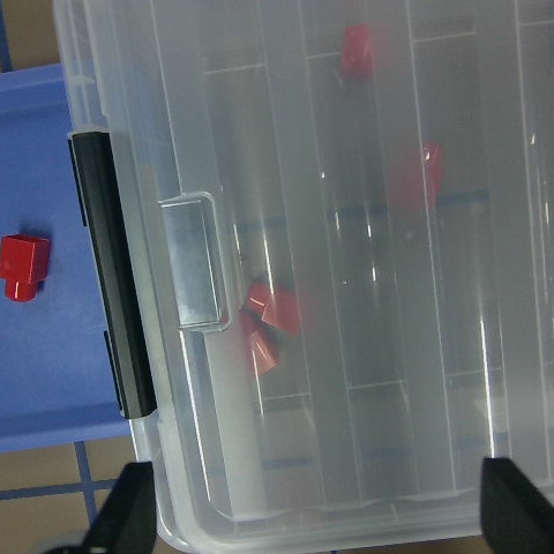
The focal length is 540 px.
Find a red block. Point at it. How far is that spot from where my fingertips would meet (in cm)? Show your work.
Where the fingertips would meet: at (314, 471), depth: about 16.0 cm
Red block: at (21, 266), depth: about 46.7 cm
Forward = object depth - fingertip depth = 46.7 - 16.0 = 30.7 cm
Right of the fingertips: about -23.2 cm
Down from the fingertips: about -6.9 cm
Total distance = sqrt(forward^2 + right^2 + down^2) = sqrt(30.7^2 + (-23.2)^2 + (-6.9)^2) = 39.1 cm
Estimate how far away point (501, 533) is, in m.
0.133
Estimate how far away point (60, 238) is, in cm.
49.3
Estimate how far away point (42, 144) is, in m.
0.480
